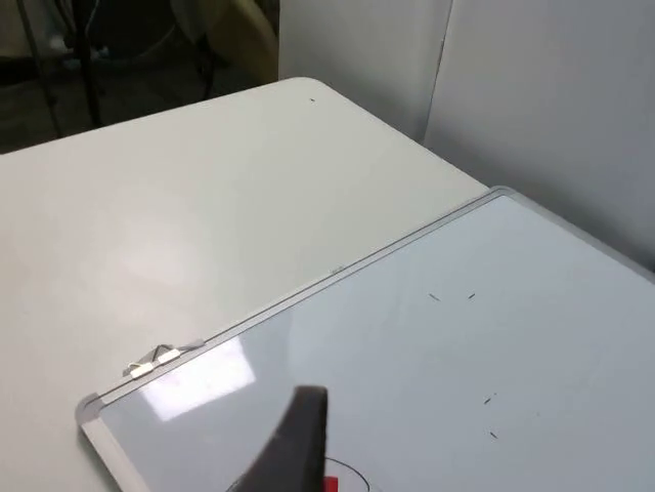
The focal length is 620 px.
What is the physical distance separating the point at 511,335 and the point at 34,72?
247.6 cm

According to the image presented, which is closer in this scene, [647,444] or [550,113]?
[647,444]

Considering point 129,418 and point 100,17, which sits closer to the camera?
point 129,418

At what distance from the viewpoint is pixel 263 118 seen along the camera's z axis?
0.954 m

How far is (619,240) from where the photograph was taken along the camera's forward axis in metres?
0.784

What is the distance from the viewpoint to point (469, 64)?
0.875 metres

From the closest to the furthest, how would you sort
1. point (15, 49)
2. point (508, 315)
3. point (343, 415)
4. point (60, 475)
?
point (60, 475) < point (343, 415) < point (508, 315) < point (15, 49)

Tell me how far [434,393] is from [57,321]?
36.6 centimetres

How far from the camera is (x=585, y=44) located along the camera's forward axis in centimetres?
72.5

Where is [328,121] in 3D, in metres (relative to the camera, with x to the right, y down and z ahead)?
(0.002, -0.220, 0.964)

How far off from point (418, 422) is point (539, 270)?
0.273m

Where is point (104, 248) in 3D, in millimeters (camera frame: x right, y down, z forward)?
(-245, -17, 695)

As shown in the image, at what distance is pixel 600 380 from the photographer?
23.69 inches

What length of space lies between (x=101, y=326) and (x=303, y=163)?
37.5 cm

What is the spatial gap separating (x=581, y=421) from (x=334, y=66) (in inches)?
30.28

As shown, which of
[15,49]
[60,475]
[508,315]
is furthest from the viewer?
[15,49]

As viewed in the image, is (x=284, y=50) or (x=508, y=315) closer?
(x=508, y=315)

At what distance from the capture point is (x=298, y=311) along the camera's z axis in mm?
639

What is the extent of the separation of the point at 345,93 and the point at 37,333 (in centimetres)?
71.0

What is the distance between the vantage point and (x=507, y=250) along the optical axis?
744 mm

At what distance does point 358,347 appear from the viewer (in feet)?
1.992

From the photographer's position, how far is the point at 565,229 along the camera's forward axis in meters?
0.787

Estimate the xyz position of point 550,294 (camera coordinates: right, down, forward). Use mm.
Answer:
(245, 34, 689)
